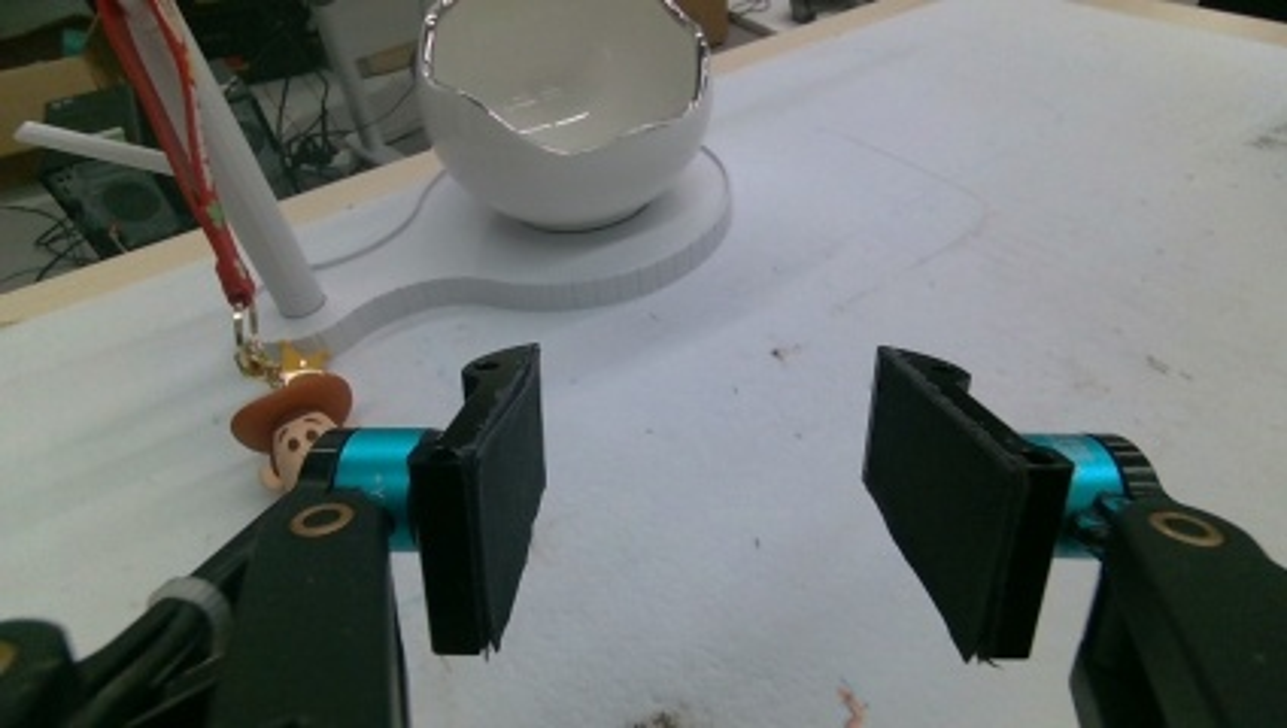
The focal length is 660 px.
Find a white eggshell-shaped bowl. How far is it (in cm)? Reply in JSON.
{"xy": [560, 104], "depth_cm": 35.1}
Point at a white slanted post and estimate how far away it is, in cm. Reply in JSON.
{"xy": [244, 183], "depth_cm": 24.7}
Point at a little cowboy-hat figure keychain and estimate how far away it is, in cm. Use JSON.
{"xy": [292, 420], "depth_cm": 23.0}
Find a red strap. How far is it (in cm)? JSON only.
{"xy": [189, 168], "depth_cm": 21.9}
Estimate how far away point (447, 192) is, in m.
0.362
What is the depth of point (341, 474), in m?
0.079
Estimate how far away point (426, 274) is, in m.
0.307
